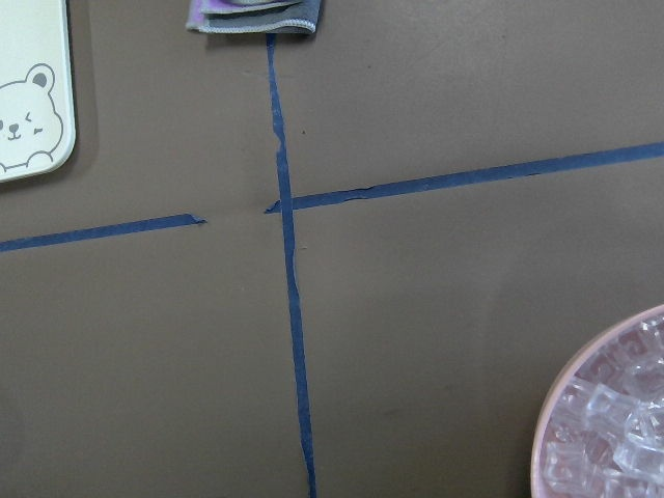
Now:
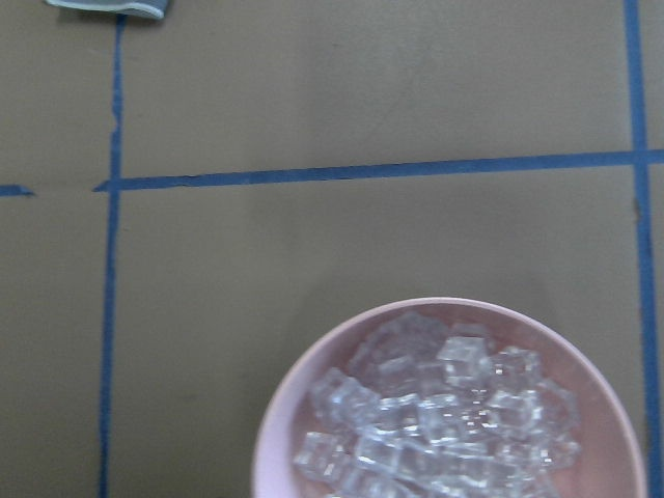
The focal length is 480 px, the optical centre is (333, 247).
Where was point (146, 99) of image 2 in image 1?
[308, 115]
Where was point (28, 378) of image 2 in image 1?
[223, 404]
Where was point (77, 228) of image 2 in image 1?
[253, 252]
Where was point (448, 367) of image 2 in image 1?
out of view
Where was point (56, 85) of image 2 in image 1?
[214, 113]
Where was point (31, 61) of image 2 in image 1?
[185, 92]
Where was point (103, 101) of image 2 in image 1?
[263, 122]
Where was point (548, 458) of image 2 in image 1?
out of view
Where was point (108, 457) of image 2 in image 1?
[314, 476]
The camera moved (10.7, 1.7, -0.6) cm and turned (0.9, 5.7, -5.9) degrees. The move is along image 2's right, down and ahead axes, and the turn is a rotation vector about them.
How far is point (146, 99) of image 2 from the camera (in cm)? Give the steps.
In image 1: (308, 115)
Lens distortion: small
Without the rotation = (308, 115) rotated by (-0.9, -5.7, 5.9) degrees = (273, 118)
Shift in x = 273 − 146 = 127 px
Pixels from centre = 273 − 333 = -60 px
Depth = (focal length × move right − pixels from centre × move ahead) / shift = (480 × 10.7 − (-60) × (-0.6)) / 127 = (5136 − 36) / 127 = 5100 / 127 = 40.2 cm
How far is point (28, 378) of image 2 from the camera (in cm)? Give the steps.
In image 1: (223, 404)
Lens distortion: small
Without the rotation = (223, 404) rotated by (-0.9, -5.7, 5.9) degrees = (154, 402)
Shift in x = 154 − 28 = 126 px
Pixels from centre = 154 − 333 = -179 px
Depth = (focal length × move right − pixels from centre × move ahead) / shift = (480 × 10.7 − (-179) × (-0.6)) / 126 = (5136 − 107.4) / 126 = 5028.6 / 126 = 39.9 cm
